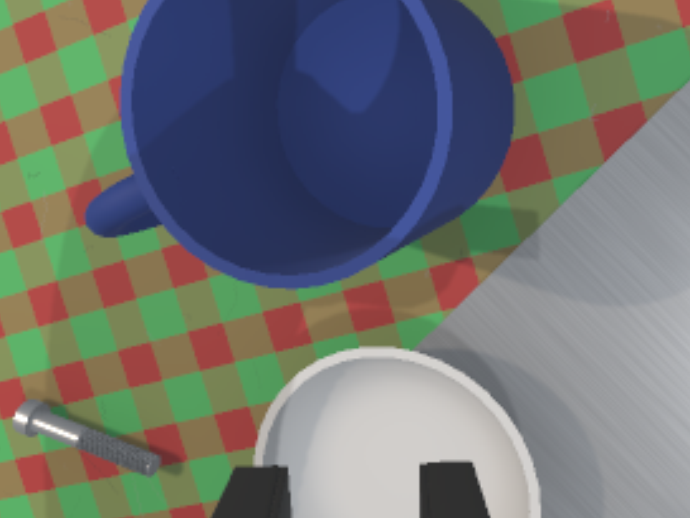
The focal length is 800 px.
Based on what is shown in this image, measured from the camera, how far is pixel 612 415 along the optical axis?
23.1cm

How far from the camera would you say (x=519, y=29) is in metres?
0.222

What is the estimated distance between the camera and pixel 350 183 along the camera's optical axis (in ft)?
0.801

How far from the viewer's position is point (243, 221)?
0.205 meters

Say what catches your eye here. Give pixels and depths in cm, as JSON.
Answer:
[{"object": "bowl", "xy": [370, 473], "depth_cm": 25.8}, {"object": "mug", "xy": [304, 109], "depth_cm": 24.5}, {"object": "bolt", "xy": [82, 438], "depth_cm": 29.1}]

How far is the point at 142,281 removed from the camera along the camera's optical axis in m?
0.282

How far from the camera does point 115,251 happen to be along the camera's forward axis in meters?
0.284

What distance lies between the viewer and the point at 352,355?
9.31 inches

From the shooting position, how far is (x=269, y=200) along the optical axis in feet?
0.737

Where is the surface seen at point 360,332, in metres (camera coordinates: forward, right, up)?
(0.256, 0.005, -0.023)

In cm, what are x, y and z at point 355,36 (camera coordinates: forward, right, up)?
(23.6, 0.3, 6.6)
